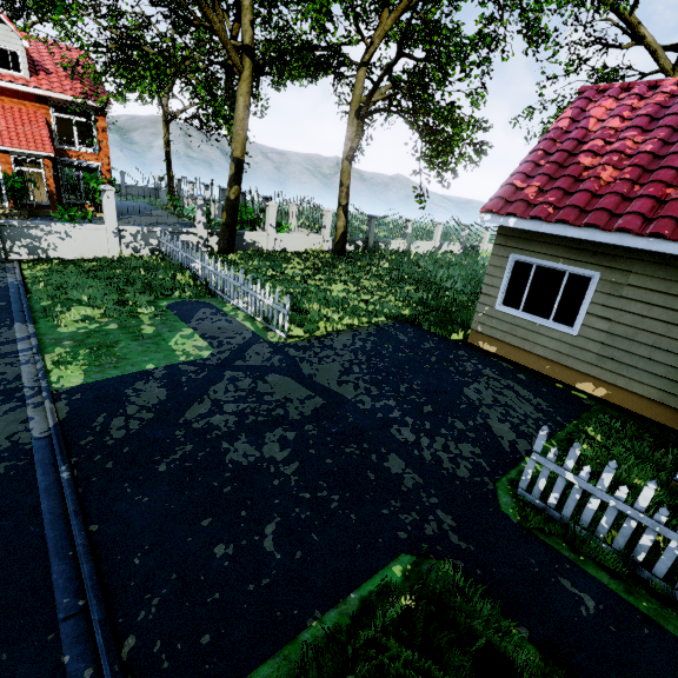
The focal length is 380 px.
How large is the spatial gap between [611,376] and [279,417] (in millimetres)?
6883

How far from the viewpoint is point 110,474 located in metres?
4.63

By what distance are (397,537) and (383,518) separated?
0.28m

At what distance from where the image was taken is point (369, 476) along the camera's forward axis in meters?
4.94

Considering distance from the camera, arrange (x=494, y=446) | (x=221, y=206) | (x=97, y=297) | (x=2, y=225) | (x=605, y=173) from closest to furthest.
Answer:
(x=494, y=446) → (x=605, y=173) → (x=97, y=297) → (x=2, y=225) → (x=221, y=206)

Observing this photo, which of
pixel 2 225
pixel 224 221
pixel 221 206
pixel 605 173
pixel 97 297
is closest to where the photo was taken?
pixel 605 173

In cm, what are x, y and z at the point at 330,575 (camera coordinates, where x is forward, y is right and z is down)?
(362, -8, 231)

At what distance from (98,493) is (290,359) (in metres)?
4.26

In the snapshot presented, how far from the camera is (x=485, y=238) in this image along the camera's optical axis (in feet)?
98.6

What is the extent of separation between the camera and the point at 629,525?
3903 millimetres

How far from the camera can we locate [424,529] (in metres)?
4.22

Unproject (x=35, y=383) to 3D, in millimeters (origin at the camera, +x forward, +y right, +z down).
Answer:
(6357, -4980, 736)

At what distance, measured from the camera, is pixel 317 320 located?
9.70 meters

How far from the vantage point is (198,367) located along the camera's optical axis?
7231 millimetres

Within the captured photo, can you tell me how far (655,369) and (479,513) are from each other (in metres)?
5.33

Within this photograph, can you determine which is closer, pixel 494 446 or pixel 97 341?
pixel 494 446

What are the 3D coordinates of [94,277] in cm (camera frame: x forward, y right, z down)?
(1186, -746, -188)

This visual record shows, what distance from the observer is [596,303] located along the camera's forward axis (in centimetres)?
775

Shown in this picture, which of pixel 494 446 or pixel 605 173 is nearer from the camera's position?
pixel 494 446

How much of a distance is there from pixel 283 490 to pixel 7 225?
45.6ft

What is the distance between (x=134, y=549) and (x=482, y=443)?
4809mm

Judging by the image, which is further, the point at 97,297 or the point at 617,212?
the point at 97,297

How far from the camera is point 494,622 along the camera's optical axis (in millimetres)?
3337
